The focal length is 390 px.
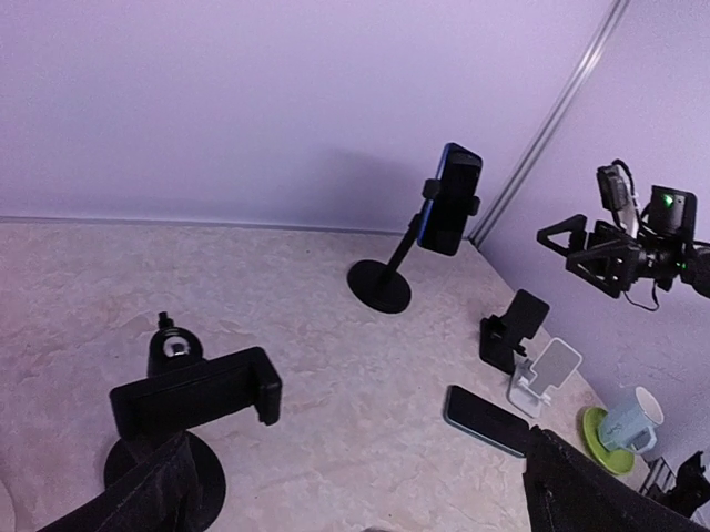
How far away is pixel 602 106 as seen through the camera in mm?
729

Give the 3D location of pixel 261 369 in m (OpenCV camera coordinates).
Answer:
(-0.041, 0.044, 0.161)

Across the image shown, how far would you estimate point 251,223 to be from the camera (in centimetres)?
67.2

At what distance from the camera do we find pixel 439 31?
0.563 metres

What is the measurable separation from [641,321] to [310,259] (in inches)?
27.45

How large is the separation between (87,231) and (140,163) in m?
0.125

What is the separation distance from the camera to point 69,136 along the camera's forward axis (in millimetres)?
414

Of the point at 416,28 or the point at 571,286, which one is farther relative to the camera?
the point at 571,286

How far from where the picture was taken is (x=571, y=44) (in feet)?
2.279

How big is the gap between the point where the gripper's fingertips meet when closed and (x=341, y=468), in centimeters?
32.8

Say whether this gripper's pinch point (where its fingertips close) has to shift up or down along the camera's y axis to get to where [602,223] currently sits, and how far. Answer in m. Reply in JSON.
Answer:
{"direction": "up", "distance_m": 0.107}

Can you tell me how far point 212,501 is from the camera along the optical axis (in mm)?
286

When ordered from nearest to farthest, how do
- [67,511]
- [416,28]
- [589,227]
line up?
[67,511], [416,28], [589,227]

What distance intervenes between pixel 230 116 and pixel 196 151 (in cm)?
7.2

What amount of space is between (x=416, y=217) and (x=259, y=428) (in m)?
0.356

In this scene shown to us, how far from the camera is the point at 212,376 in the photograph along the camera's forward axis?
0.152 metres

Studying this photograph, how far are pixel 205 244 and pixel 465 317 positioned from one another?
466 millimetres

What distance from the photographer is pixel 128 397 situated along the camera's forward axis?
0.437ft

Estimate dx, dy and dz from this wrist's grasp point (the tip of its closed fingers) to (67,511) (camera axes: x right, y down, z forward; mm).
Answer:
(-245, 156, 126)

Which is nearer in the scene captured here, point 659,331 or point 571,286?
point 659,331

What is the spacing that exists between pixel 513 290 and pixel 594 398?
31.5 centimetres

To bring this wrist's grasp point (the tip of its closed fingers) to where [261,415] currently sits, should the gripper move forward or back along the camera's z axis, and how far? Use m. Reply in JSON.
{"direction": "forward", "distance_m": 0.075}

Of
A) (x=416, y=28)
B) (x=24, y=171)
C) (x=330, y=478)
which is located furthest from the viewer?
(x=416, y=28)

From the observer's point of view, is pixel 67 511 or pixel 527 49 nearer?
pixel 67 511

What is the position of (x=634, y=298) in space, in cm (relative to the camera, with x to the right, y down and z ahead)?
(59.6, 6.9, 69.4)

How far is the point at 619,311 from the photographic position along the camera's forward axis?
2.367 feet

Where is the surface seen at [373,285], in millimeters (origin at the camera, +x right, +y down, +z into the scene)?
(28, 30, 633)
